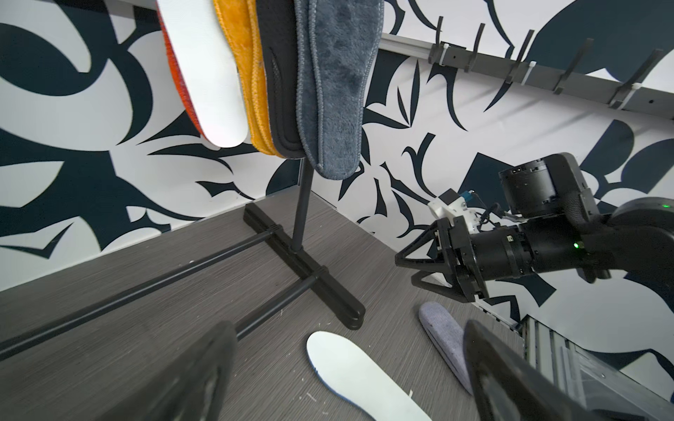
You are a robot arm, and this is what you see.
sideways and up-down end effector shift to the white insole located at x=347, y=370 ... Right: 1 cm / down: 30 cm
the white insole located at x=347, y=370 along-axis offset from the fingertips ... 16 cm
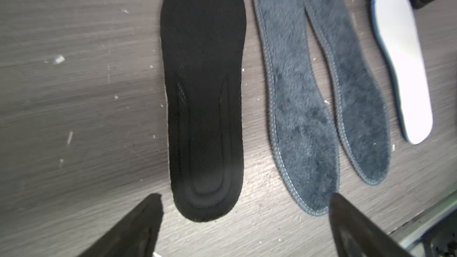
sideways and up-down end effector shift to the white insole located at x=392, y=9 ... Right: 21 cm / up: 8 cm
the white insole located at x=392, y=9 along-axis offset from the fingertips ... 21 cm
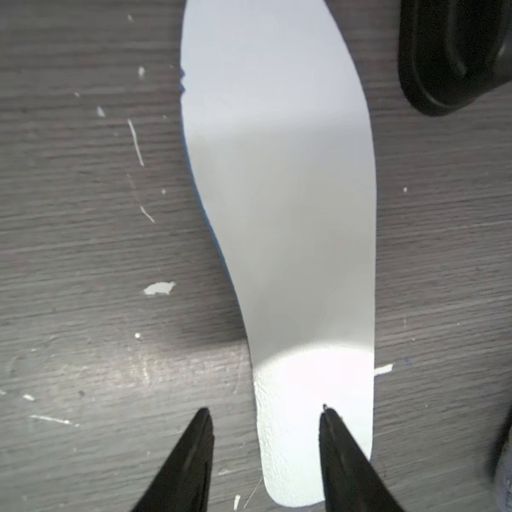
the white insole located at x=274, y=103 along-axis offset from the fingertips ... 6 cm
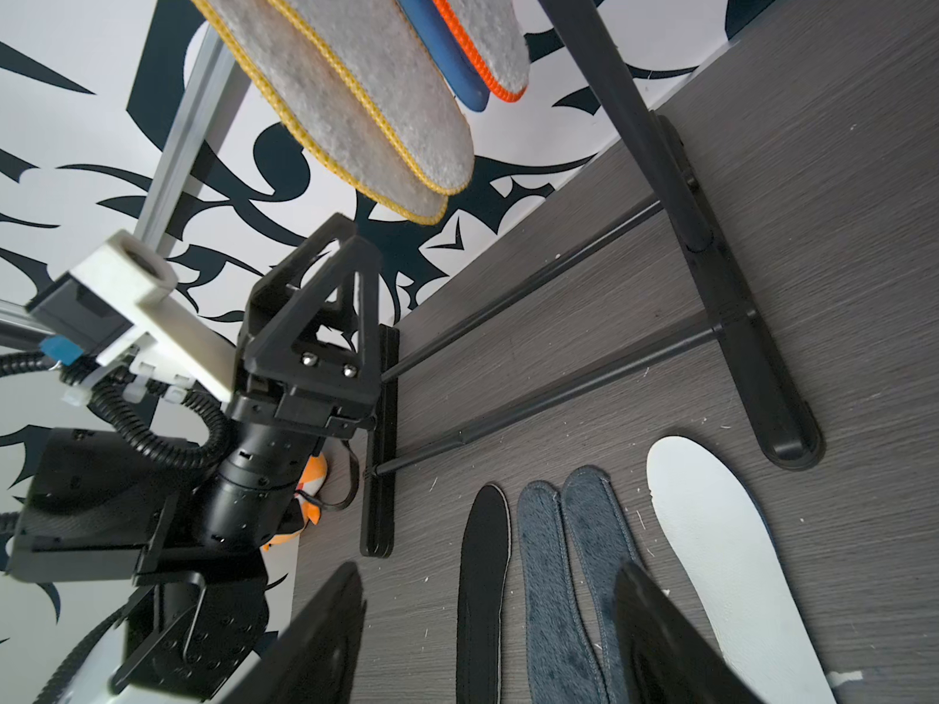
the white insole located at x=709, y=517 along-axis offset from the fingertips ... 17 cm
